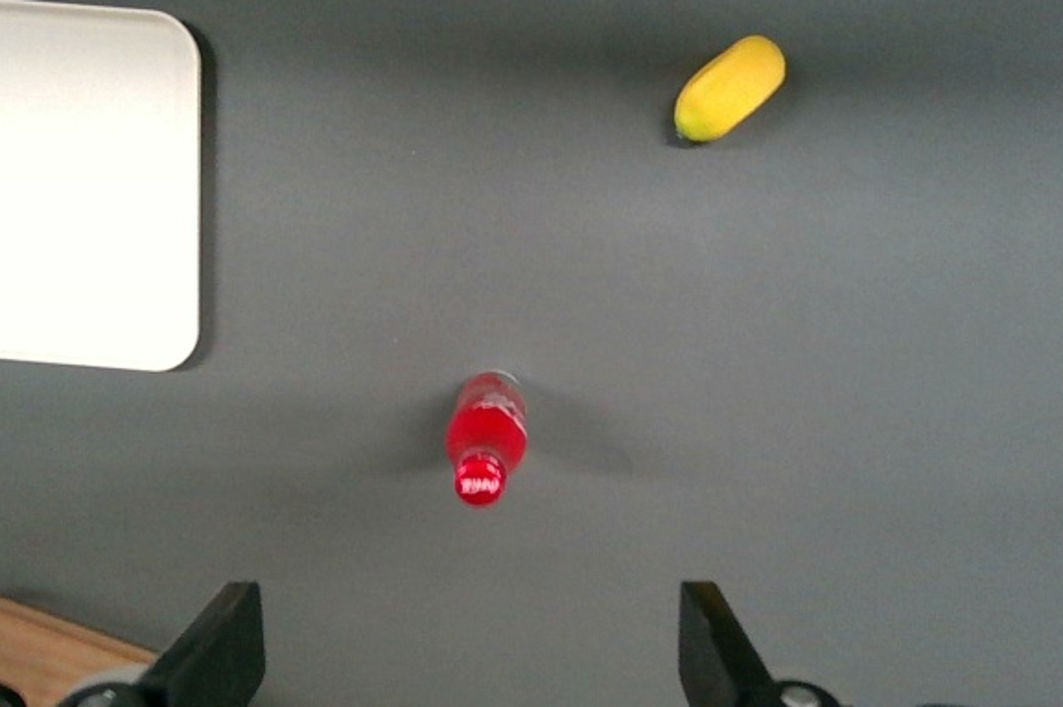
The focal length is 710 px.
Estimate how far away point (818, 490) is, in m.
0.578
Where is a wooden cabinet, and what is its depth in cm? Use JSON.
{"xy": [2, 643], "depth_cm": 54.9}
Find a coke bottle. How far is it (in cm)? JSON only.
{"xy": [483, 431], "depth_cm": 42.5}
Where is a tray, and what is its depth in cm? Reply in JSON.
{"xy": [46, 185], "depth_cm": 53.8}
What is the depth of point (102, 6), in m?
0.516
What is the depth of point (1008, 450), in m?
0.571
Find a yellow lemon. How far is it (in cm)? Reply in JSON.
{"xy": [730, 87], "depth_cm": 48.0}
